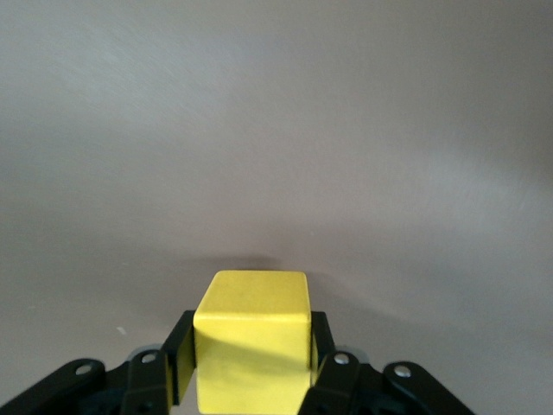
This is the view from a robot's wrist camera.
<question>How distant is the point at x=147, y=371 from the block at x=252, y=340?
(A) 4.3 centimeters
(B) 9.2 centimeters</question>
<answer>(A) 4.3 centimeters</answer>
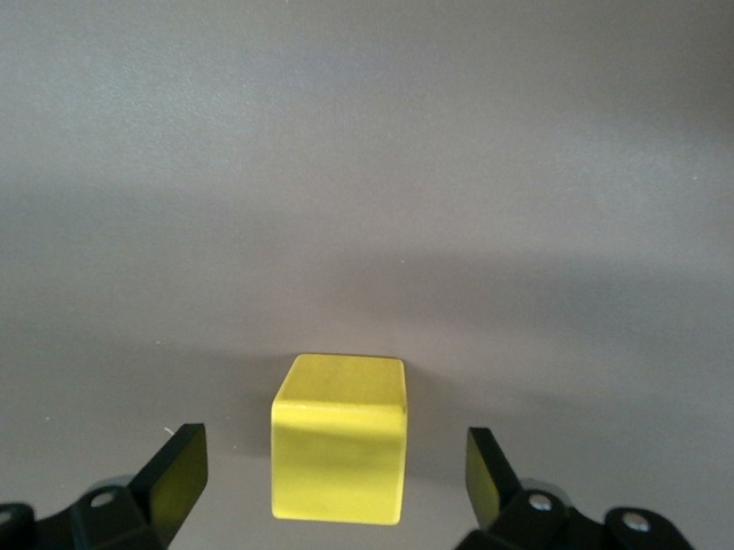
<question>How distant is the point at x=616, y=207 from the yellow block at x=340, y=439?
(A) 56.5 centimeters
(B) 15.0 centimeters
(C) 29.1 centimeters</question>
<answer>(B) 15.0 centimeters</answer>
